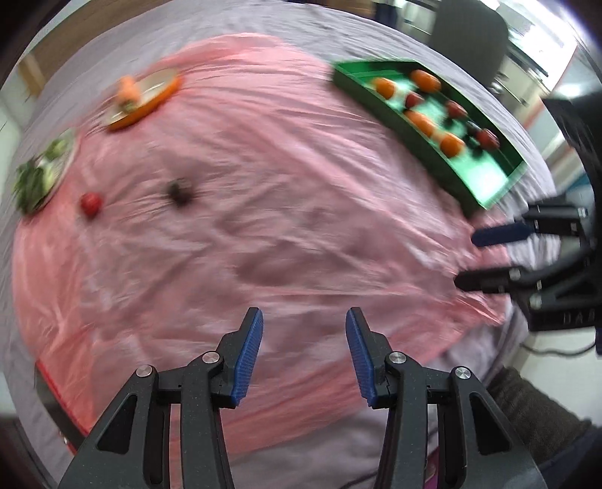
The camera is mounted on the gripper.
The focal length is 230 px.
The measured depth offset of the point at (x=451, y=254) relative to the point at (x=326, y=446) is five centimetres.
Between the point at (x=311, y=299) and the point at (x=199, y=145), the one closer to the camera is the point at (x=311, y=299).
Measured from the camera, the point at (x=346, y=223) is twenty centimetres away.
